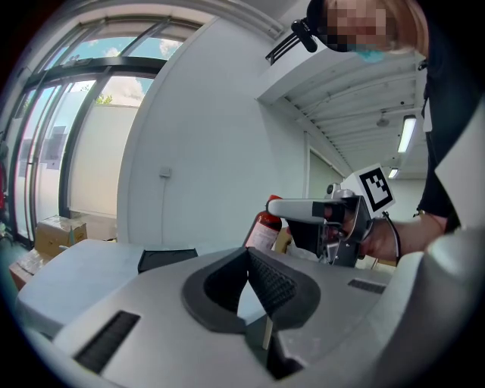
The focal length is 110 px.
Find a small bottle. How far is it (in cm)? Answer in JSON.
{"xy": [265, 229], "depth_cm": 16.6}
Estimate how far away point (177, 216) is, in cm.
87.6
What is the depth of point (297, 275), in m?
0.059
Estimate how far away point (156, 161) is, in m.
0.773
